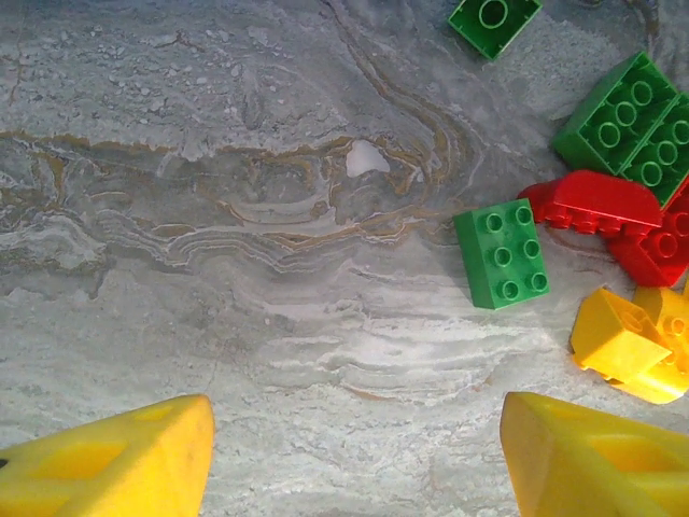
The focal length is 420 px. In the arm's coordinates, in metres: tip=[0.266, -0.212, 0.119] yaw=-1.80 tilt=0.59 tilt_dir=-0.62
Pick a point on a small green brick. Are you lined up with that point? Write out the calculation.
Small green brick: at (502, 254)
Spot straight below the gripper: (299, 355)
Offset right in the image ≈ 0.092 m
Offset up in the image ≈ 0.047 m
Image right, in the arm's axes = (cos(yaw), sin(yaw)) = (cos(-1.80), sin(-1.80)) = (-0.227, -0.974)
Image up, in the arm's axes = (-sin(yaw), cos(yaw)) = (0.974, -0.227)
Move = offset right × image right + offset up × image up = 0.092 × (-0.227, -0.974) + 0.047 × (0.974, -0.227) = (0.025, -0.100) m
New position = tip + move = (0.266, -0.212) + (0.025, -0.100) = (0.291, -0.312) m
Length of the move = √(0.025² + (-0.100)²) = 0.103 m
Lined up (within 0.02 m)? 0.103 ≥ 0.02, so no
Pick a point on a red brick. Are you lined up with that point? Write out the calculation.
Red brick: at (590, 201)
Spot straight below the gripper: (299, 355)
Offset right in the image ≈ 0.130 m
Offset up in the image ≈ 0.071 m
Image right, in the arm's axes = (cos(yaw), sin(yaw)) = (cos(-1.80), sin(-1.80)) = (-0.227, -0.974)
Image up, in the arm's axes = (-sin(yaw), cos(yaw)) = (0.974, -0.227)
Move = offset right × image right + offset up × image up = 0.130 × (-0.227, -0.974) + 0.071 × (0.974, -0.227) = (0.040, -0.143) m
New position = tip + move = (0.266, -0.212) + (0.040, -0.143) = (0.306, -0.355) m
Length of the move = √(0.040² + (-0.143)²) = 0.148 m
Lined up (within 0.02 m)? 0.148 ≥ 0.02, so no
